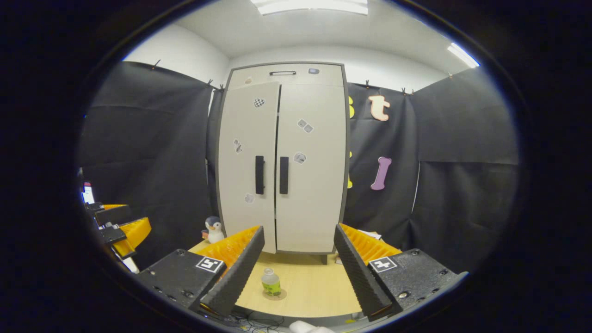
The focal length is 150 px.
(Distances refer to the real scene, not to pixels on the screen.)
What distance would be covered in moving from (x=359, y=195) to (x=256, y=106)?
3.168ft

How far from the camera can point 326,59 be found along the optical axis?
3.336ft

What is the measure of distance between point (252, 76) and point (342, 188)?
658mm

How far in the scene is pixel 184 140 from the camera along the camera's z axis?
0.888m

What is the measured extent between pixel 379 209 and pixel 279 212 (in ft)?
3.003

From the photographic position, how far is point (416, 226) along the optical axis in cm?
85.4

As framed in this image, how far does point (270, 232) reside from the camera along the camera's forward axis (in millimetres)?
543

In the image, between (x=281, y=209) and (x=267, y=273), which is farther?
(x=281, y=209)

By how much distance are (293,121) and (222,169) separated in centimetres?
34.3

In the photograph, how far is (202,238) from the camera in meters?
1.021

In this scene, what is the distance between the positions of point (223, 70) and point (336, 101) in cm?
138.8

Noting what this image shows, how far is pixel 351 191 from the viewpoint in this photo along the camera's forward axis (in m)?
1.040

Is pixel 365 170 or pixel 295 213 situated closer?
pixel 295 213

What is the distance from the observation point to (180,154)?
86.7 cm

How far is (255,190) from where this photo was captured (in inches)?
20.93

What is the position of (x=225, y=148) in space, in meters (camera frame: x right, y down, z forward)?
(-0.278, -0.095, 0.530)

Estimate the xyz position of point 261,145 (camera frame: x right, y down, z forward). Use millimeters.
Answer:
(-124, -96, 511)

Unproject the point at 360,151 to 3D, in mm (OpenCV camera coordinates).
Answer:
(465, -150, 1002)

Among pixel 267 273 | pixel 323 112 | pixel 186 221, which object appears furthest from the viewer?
pixel 186 221

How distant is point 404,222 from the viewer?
97.9 cm

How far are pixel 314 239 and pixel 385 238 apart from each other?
957 mm

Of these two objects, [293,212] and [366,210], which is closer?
[293,212]

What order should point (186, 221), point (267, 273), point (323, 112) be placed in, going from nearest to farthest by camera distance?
1. point (267, 273)
2. point (323, 112)
3. point (186, 221)
